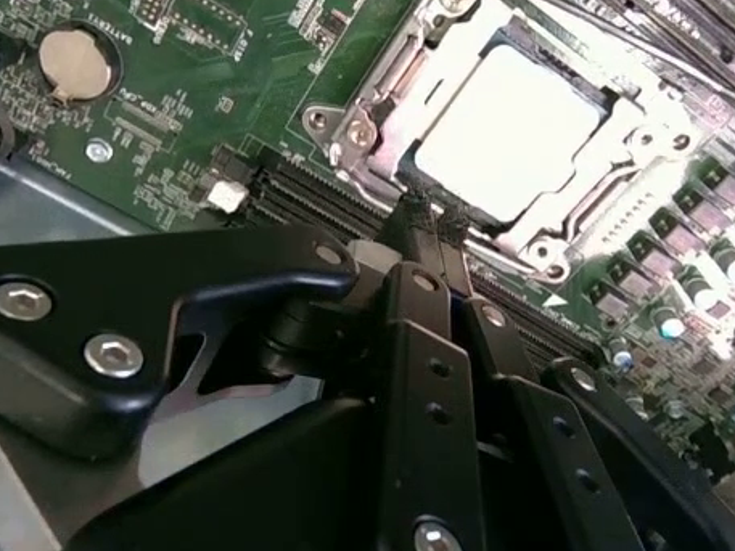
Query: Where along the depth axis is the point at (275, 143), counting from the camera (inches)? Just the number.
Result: 7.7
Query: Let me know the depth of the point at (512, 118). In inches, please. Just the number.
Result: 7.1
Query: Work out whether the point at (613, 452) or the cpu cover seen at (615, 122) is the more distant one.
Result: cpu cover seen at (615, 122)
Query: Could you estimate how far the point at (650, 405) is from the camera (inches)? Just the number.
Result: 9.8
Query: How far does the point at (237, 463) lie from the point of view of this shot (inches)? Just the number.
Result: 2.8
